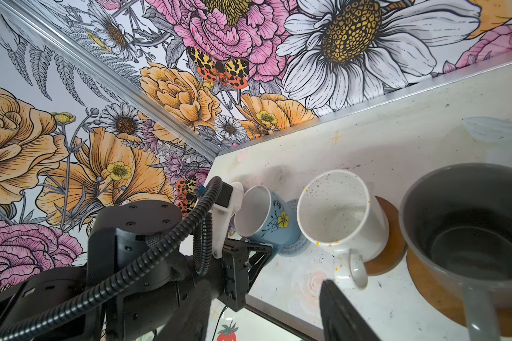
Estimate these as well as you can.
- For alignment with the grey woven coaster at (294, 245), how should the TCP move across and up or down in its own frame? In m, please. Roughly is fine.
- Right: 0.06 metres; down: 0.18 metres.
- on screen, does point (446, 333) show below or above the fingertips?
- Below.
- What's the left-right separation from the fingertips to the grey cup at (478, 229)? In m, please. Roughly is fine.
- Right: 0.22 metres.
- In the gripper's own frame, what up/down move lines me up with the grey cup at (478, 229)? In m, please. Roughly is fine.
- Down: 0.05 metres.
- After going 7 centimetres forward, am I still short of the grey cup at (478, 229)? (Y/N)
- Y.
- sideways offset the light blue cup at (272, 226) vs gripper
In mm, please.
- Right: 14 millimetres.
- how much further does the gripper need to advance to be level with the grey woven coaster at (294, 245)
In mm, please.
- About 206 millimetres.
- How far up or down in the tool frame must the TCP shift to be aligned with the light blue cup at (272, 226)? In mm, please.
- Down: 104 millimetres.
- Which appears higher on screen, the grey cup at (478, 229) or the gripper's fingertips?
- The grey cup at (478, 229).
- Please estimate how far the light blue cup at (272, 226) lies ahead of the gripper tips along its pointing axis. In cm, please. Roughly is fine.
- About 17 centimetres.
